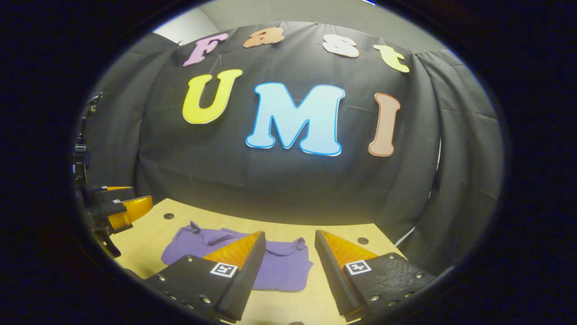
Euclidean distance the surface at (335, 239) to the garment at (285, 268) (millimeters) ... 327
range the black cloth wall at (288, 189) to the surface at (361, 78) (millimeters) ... 629
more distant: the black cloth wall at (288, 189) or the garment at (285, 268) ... black cloth wall
